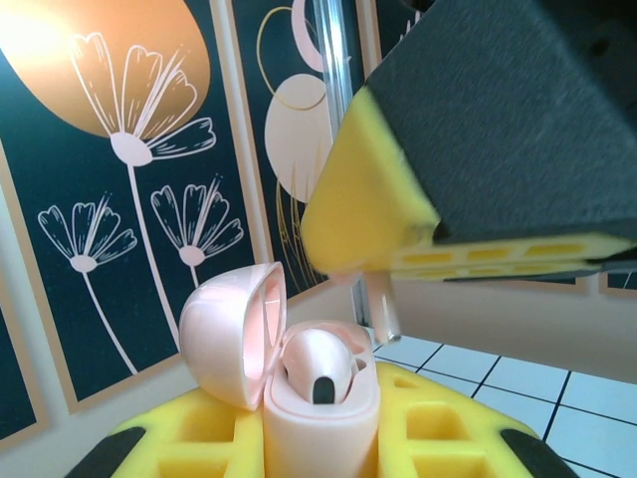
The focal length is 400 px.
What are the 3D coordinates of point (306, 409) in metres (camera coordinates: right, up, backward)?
(-0.002, -0.029, -0.067)

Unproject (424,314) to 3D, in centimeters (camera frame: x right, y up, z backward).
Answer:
(22.5, -15.2, -81.8)

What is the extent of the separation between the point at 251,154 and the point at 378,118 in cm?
62.4

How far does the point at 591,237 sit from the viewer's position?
6.2cm

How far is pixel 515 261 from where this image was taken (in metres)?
0.081

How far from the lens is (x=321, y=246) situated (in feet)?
0.298

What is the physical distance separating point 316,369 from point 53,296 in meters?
0.498

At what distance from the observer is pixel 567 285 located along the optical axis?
2.073ft

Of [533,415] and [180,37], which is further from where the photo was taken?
[180,37]

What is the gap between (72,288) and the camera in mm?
474

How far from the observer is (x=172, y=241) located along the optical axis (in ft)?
1.872

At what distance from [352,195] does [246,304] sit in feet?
0.099

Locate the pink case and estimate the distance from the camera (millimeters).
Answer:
(320, 423), 64 millimeters

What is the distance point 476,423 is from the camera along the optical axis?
2.69 inches

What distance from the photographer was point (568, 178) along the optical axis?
59 millimetres

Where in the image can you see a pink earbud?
(317, 360)

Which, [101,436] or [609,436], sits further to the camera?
[101,436]

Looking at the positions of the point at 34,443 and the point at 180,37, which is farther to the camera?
the point at 180,37
